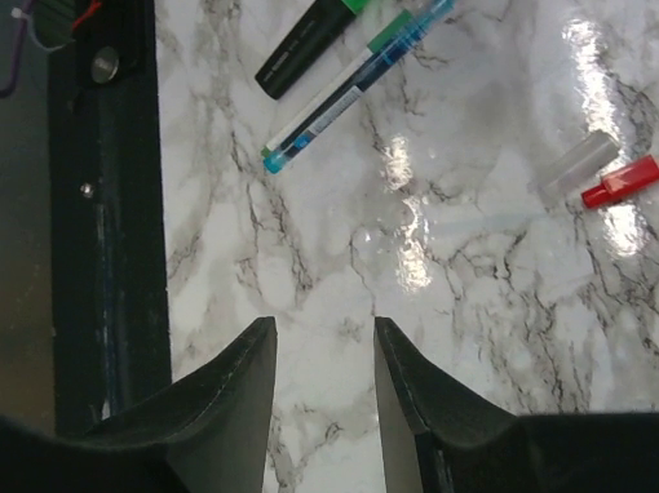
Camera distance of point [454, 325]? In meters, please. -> 0.270
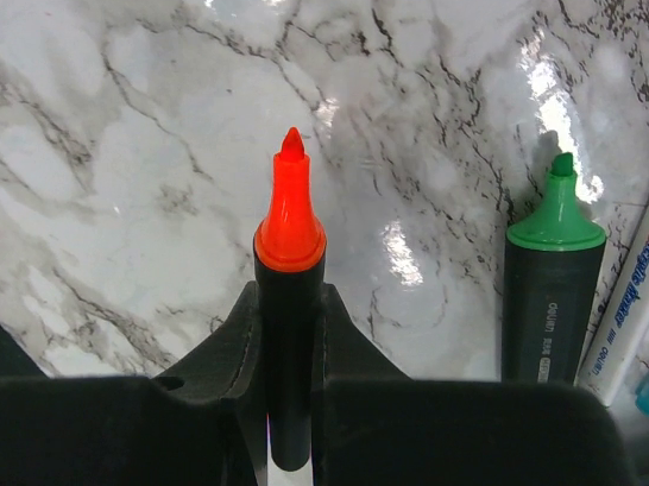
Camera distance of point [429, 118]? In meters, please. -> 0.139
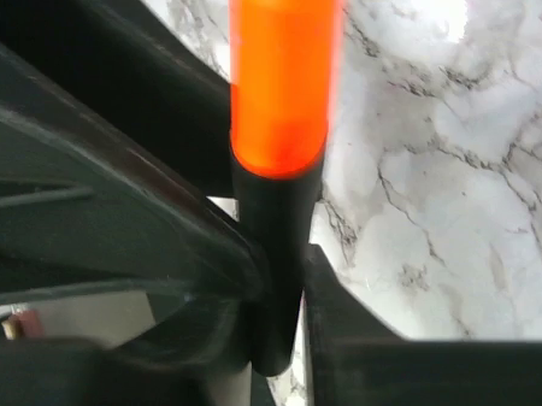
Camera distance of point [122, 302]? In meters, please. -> 0.464
